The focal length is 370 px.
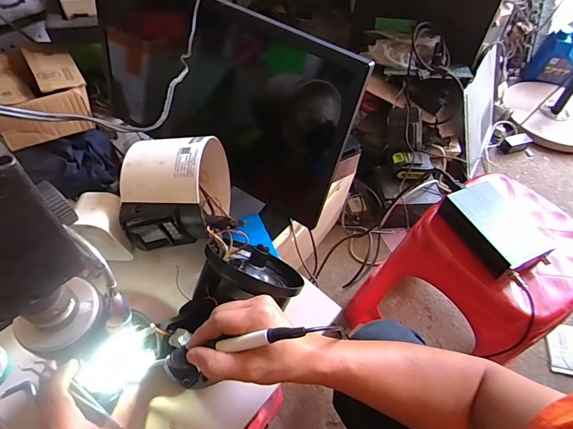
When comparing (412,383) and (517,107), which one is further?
(517,107)

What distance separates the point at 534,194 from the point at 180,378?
678 mm

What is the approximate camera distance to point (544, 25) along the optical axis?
73.25 inches

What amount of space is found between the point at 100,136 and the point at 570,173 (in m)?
1.572

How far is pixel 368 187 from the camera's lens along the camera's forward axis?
1177 millimetres

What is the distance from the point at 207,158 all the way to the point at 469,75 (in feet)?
3.016

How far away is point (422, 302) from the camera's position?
3.429 feet

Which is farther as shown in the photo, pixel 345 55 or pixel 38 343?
pixel 345 55

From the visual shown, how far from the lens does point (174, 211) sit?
0.458 meters

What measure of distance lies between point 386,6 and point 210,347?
1.394 m

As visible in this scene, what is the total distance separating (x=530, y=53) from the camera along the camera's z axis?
188.9 centimetres

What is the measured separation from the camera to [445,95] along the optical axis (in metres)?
1.189

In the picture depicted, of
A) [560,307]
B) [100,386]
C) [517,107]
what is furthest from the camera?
[517,107]

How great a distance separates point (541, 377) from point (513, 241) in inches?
21.75

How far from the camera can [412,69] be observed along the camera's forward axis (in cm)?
113.4

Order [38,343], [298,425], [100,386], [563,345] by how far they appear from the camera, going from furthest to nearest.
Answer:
[563,345]
[298,425]
[100,386]
[38,343]

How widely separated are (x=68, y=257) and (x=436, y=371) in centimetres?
38.2

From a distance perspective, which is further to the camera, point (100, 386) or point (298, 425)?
point (298, 425)

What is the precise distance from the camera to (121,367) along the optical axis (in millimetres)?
469

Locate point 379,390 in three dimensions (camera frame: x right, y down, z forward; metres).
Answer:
(0.099, 0.188, 0.393)

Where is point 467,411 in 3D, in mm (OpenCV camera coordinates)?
(193, 210, 395)

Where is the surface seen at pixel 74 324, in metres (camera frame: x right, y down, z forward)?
(-0.153, 0.080, 0.268)

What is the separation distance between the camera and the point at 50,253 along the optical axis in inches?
7.69
